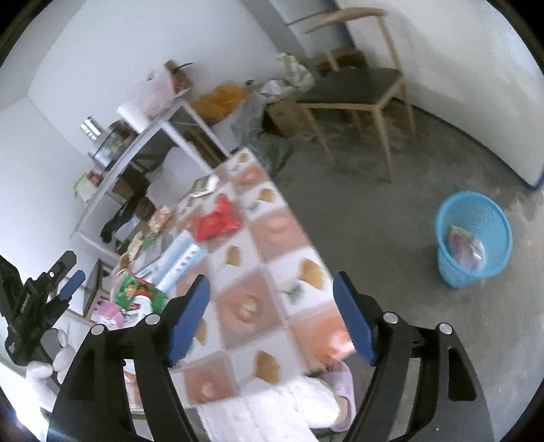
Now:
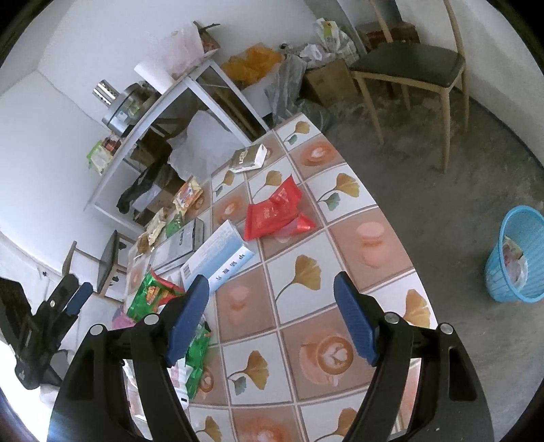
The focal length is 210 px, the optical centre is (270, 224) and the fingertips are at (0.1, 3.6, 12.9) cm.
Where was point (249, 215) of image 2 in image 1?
[199, 224]
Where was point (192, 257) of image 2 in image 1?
[160, 259]
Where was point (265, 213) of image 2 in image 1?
[209, 221]
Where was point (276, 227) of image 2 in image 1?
[216, 229]
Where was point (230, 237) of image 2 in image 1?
[186, 240]
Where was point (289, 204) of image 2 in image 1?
[225, 213]
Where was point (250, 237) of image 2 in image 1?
[200, 239]
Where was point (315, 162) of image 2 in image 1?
[247, 182]
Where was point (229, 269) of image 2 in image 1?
[186, 263]
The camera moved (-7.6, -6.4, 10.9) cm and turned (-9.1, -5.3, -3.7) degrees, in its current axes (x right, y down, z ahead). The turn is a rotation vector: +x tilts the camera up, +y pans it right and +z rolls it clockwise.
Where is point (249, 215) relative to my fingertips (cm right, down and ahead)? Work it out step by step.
In image 1: (199, 224)
Lens distortion: too large to triangulate
Depth ≈ 33.1 cm
Right of the camera = (x - centre x) * depth / focal length = (249 - 270) * 33.1 / 210 = -3.3 cm
Down from the camera = (y - centre y) * depth / focal length = (215 - 224) * 33.1 / 210 = -1.4 cm
From the fingertips = (right, down, depth) - fingertips = (-3.3, -1.4, 33.1) - (0.1, 3.6, 12.9) = (-3.4, -5.0, 20.2) cm
If I closed now, would that point be between the fingertips? no
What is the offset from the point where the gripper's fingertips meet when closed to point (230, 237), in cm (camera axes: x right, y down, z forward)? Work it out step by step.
In image 1: (186, 240)
Lens distortion: small
Corrected for the turn = (186, 240) rotated by (9.1, 5.3, 3.7) degrees = (208, 202)
Parallax in y = 202 - 237 = -35 px
Pixels from centre = 202 - 224 = -22 px
Depth = (focal length * move down - pixels from centre * move ahead) / parallax = (210 * (-6.4) - (-22) * 10.9) / (-35) = (-1344 - (-239.8)) / (-35) = -1104.2 / (-35) = 31.5 cm
Right of the camera = (x - centre x) * depth / focal length = (230 - 270) * 31.5 / 210 = -6.0 cm
Down from the camera = (y - centre y) * depth / focal length = (237 - 224) * 31.5 / 210 = 1.9 cm
From the fingertips = (right, down, depth) - fingertips = (-6.0, 1.9, 31.5) - (0.1, 3.6, 12.9) = (-6.1, -1.7, 18.6) cm
If I closed now, would that point be between the fingertips? no
